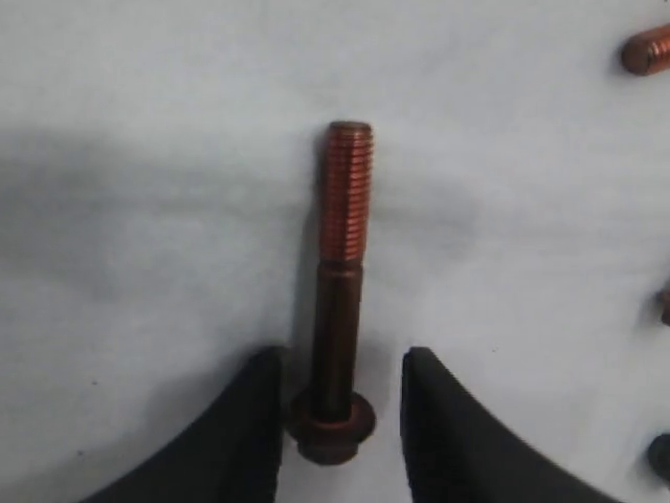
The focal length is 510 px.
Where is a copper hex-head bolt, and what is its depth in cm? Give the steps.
Pixel: (331, 418)
Endpoints: (326, 464), (371, 128)
Size in the image = √((371 - 326)² + (464 - 128)²) = 339 px
Real size ≈ 6.9 cm
Distance from the camera = focal length · real size / size in the image = 510 · 6.9 / 339 = 10.4 cm
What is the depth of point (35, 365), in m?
0.09
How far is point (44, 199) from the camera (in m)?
0.08
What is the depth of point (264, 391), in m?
0.09
